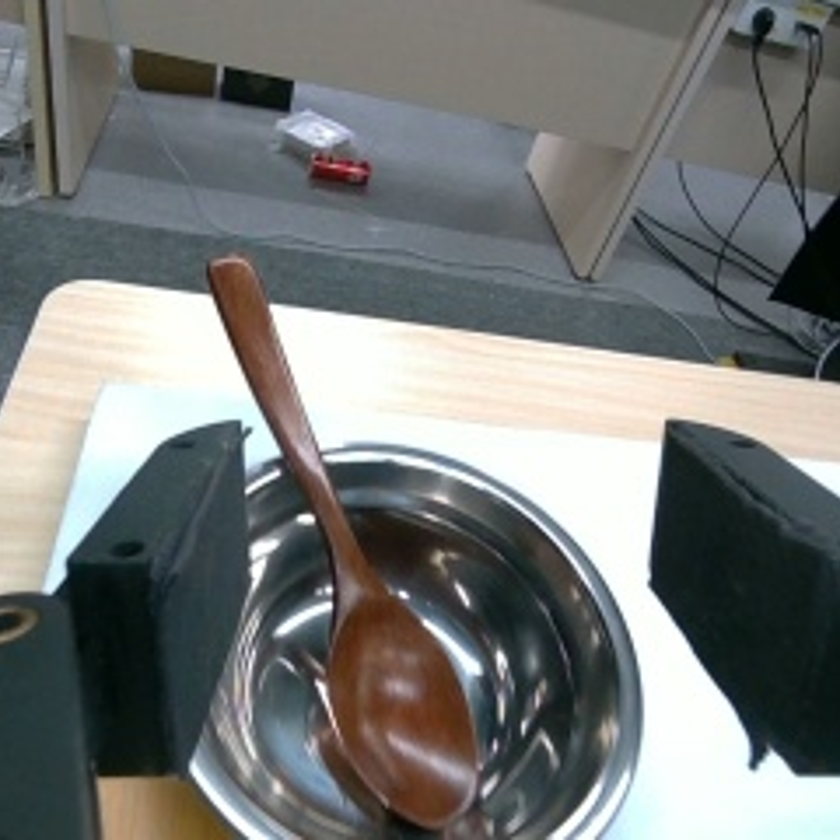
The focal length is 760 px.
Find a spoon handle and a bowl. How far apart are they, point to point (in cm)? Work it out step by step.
Spoon handle: pixel (239, 295), depth ≈ 24.2 cm
Bowl: pixel (481, 565), depth ≈ 25.4 cm
Difference across the image ≈ 11.8 cm
Depth difference = 25.4 - 24.2 = 1.2 cm
Total distance = √(difference across the image² + depth difference²) = √(11.8² + 1.2²) = 11.9 cm
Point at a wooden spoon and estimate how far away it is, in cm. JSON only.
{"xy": [400, 705], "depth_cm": 21.9}
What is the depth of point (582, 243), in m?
1.839
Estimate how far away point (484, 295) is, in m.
1.682
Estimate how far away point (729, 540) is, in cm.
8.5
